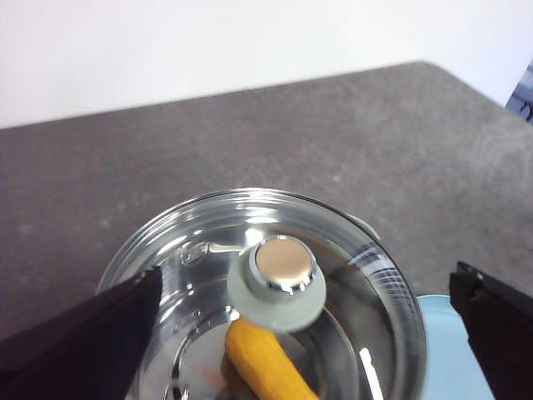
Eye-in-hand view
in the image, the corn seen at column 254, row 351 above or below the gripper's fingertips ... below
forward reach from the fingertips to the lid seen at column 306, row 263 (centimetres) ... 14.1
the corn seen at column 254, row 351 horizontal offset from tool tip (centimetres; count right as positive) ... -4.4
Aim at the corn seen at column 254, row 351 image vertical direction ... down
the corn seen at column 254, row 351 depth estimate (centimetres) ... 35.3
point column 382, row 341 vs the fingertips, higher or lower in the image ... lower
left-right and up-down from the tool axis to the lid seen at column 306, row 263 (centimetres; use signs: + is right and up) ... [-0.1, -7.7]
